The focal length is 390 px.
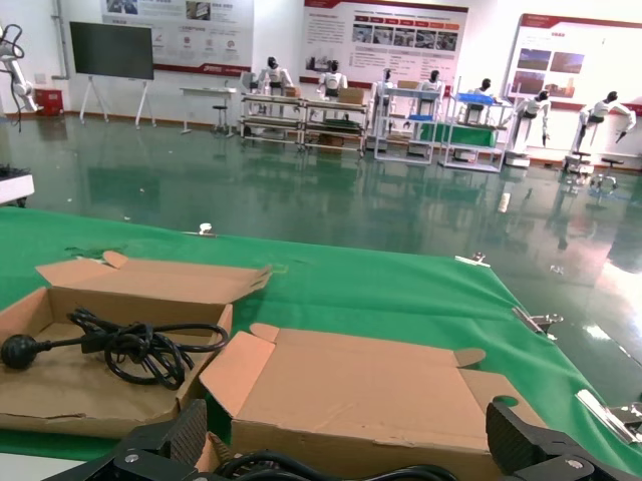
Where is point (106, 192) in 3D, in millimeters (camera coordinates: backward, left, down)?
(-3755, 2081, -483)

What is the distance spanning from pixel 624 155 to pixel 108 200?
730.6cm

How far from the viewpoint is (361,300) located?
66.0 centimetres

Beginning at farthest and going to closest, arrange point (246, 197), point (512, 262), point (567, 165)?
point (567, 165), point (246, 197), point (512, 262)

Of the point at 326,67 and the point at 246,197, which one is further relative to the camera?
the point at 326,67

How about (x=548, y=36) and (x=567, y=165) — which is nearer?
(x=548, y=36)

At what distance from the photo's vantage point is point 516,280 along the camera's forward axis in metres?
2.90

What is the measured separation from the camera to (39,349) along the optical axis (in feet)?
1.40

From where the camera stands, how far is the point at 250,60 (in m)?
6.37

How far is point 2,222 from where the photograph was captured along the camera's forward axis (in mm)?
836

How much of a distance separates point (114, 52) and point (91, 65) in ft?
1.44

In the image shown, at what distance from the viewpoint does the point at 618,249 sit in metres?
3.74

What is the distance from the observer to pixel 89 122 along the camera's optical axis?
6549mm

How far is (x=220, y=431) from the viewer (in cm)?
37.5

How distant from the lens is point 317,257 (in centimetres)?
81.3

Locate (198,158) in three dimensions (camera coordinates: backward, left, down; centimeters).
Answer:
(-531.1, 169.2, -114.1)

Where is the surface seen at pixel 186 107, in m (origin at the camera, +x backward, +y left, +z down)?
(-6.547, 2.293, -2.267)

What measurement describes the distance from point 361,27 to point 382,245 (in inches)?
183.00

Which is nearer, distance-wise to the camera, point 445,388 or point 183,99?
point 445,388

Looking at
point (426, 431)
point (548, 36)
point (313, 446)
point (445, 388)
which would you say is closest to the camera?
point (313, 446)

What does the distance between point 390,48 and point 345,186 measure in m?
3.04

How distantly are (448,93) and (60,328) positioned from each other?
6.71 metres

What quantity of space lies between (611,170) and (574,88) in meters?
1.46
